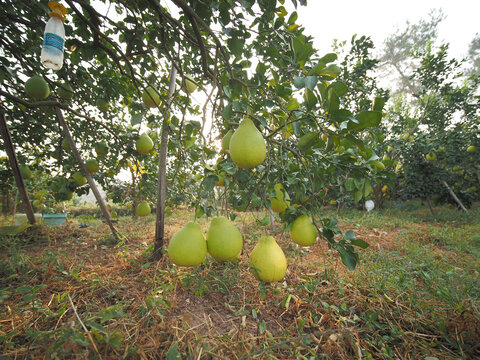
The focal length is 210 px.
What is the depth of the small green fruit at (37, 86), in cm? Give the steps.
Opposite edges: (24, 88), (50, 89)
Actual size ≈ 23.5 cm
Size in the image = √((50 - 24)² + (89 - 88)²) = 26 px
Depth = focal length × actual size / size in the image = 210 × 23.5 / 26 = 189.8 cm
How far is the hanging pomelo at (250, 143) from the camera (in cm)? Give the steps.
Opposite edges: (247, 118), (247, 168)
Actual size ≈ 22.7 cm
Size in the image = 168 - 118 = 50 px
Depth = focal length × actual size / size in the image = 210 × 22.7 / 50 = 95.3 cm
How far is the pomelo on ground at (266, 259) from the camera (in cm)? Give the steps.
Opposite edges: (268, 235), (268, 282)
Actual size ≈ 24.0 cm
Size in the image = 282 - 235 = 47 px
Depth = focal length × actual size / size in the image = 210 × 24.0 / 47 = 107.2 cm
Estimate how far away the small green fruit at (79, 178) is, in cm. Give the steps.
Opposite edges: (74, 173), (83, 184)
Actual size ≈ 17.9 cm
Size in the image = √((83 - 74)² + (184 - 173)²) = 14 px
Depth = focal length × actual size / size in the image = 210 × 17.9 / 14 = 268.5 cm
